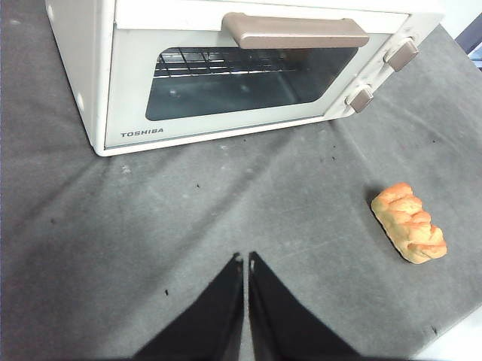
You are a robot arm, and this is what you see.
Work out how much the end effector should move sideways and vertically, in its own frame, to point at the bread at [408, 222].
right 7.9 in / down 5.0 in
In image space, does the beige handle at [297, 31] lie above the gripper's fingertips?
yes
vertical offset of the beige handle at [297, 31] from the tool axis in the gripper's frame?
up 3.4 in
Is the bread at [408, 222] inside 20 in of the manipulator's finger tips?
yes
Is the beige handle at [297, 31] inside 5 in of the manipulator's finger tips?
no
